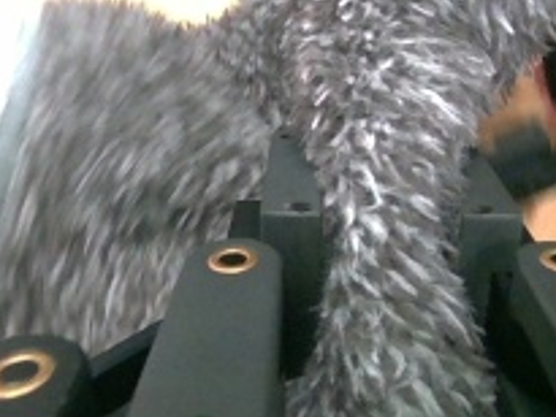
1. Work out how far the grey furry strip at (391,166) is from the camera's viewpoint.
It's roughly 8.5 cm from the lens.
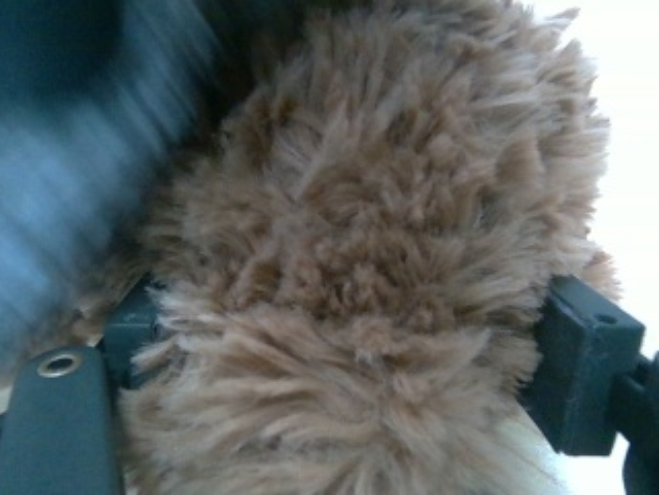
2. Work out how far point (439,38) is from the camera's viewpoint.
It's roughly 7.0 cm from the lens.
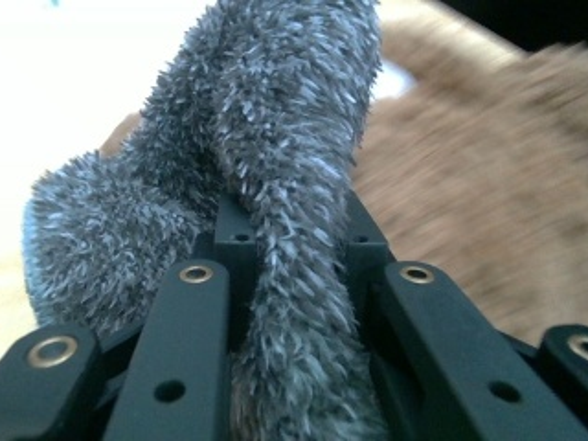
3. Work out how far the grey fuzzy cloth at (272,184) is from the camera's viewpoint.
It's roughly 8.9 cm from the lens.
